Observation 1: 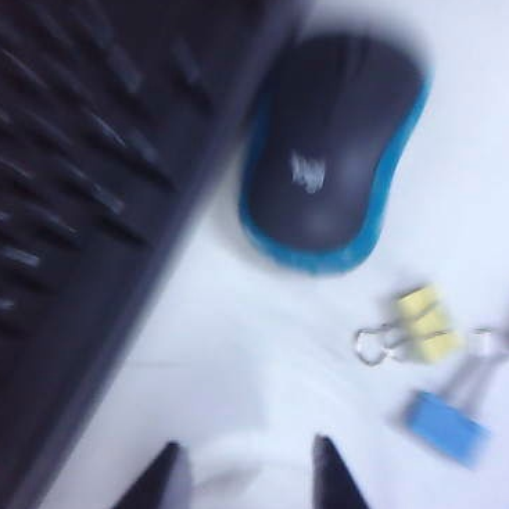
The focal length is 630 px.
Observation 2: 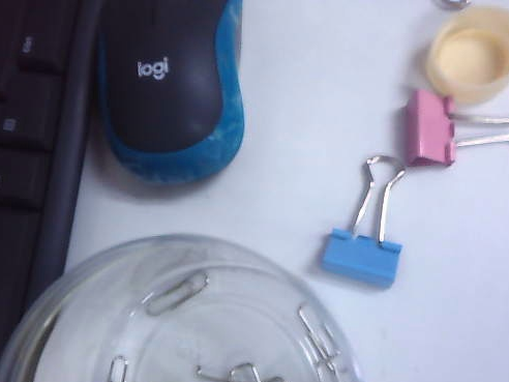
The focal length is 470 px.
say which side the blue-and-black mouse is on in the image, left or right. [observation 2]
left
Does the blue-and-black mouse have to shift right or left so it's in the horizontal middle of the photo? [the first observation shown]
left
